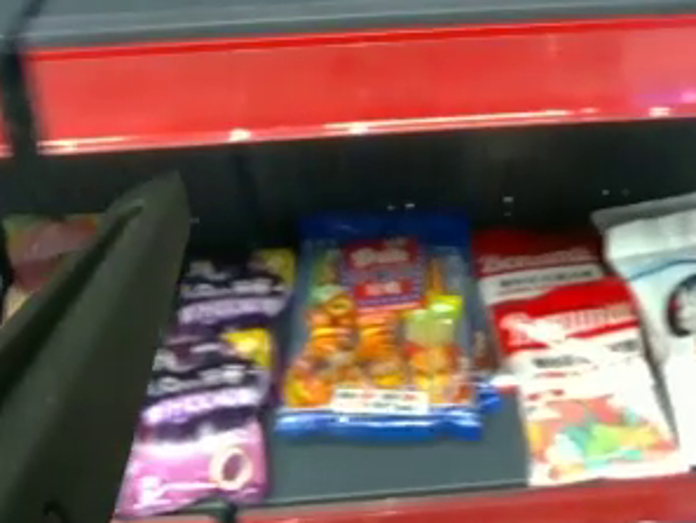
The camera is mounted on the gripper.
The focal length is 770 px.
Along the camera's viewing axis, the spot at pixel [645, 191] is 29.1 in out.
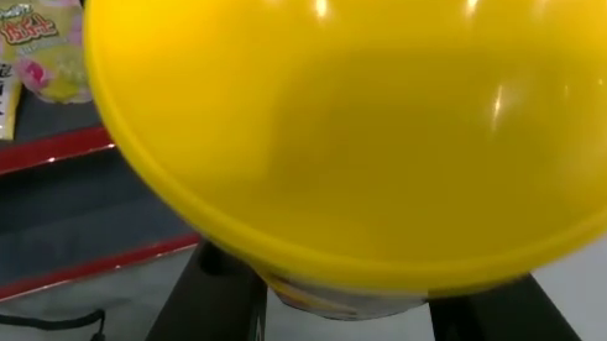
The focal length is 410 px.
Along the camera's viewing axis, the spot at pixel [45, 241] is 38.4 in out.
